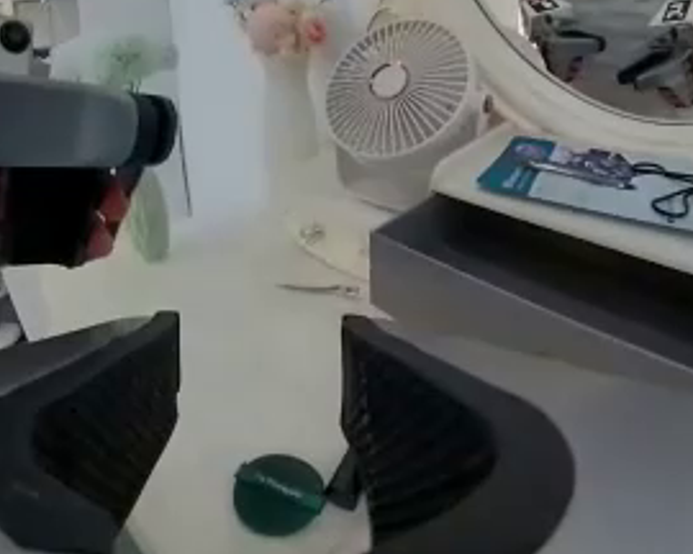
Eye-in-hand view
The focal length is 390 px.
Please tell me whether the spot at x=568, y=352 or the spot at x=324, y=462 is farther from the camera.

the spot at x=324, y=462

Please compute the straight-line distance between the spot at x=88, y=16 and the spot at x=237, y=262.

approximately 80.4 centimeters

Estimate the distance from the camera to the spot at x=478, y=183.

approximately 26.7 centimeters

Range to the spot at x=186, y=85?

approximately 88.7 centimeters

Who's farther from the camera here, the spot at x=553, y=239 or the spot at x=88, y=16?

the spot at x=88, y=16

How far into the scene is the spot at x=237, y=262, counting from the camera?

approximately 46.3 centimeters

